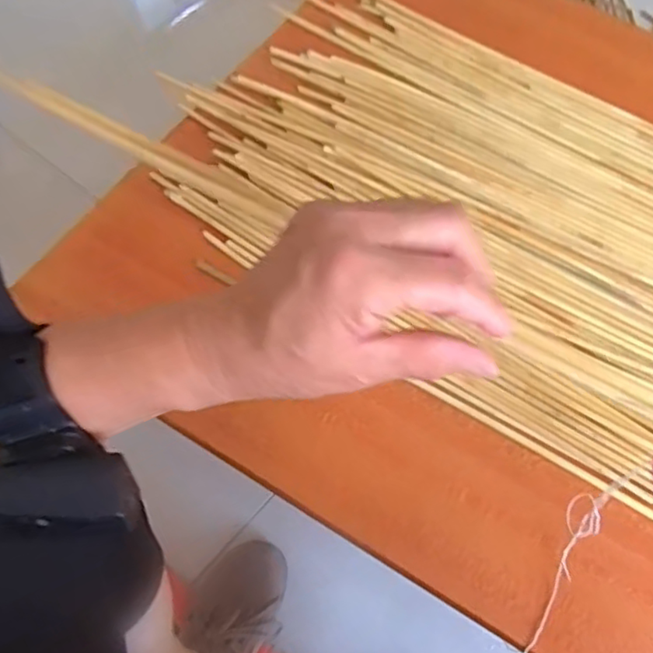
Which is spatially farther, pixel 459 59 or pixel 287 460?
pixel 459 59

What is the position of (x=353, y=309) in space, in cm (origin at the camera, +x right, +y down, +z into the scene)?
(1.3, -0.5, 25.4)

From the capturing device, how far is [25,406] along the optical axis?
28.6 cm

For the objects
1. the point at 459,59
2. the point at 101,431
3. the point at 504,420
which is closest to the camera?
the point at 101,431

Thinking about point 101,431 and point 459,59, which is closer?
point 101,431

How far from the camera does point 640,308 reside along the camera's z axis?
567 millimetres

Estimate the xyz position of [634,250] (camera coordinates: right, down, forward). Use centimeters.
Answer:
(31.8, -7.5, 59.9)

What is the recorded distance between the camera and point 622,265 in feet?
1.949

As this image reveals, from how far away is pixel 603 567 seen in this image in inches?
17.84

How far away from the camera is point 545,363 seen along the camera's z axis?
1.808ft

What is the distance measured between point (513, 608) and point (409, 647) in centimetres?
24.8

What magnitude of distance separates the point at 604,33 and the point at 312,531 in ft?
2.296

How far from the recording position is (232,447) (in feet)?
1.810

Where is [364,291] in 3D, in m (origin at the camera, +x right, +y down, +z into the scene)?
(0.017, -0.012, 0.251)

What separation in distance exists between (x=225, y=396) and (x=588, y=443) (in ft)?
1.184

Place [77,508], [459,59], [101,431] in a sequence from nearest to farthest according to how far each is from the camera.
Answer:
[77,508]
[101,431]
[459,59]

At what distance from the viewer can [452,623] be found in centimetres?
65.1

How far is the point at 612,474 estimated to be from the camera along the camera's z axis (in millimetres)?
484

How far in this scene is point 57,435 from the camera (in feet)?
0.965

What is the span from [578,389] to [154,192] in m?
0.474

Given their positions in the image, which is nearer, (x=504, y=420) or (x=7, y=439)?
(x=7, y=439)

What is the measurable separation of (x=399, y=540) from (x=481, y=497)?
0.263ft

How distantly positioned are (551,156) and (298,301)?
1.686 ft
